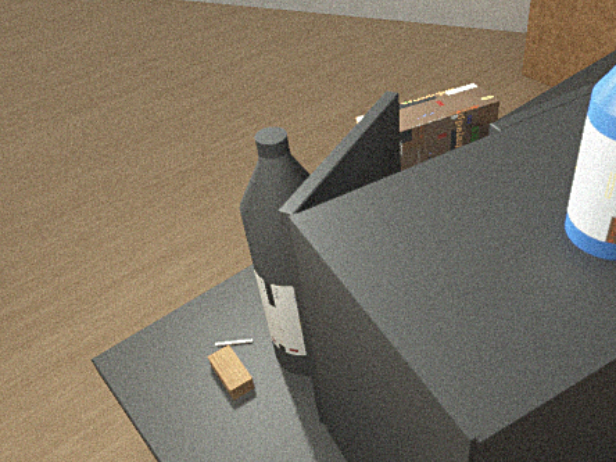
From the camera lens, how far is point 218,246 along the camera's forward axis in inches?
74.51

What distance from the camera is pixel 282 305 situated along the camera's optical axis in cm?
66.7

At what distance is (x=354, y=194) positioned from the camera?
49.5 cm

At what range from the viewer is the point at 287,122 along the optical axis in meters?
2.39

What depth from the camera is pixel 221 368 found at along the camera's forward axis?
2.444ft

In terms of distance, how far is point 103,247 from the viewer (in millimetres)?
1951

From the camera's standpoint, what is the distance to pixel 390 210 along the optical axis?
47.5cm

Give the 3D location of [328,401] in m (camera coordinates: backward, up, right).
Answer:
(-0.621, -0.172, 0.020)

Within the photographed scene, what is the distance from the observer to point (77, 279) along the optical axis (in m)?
1.85

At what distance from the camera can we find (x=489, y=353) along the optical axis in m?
0.36
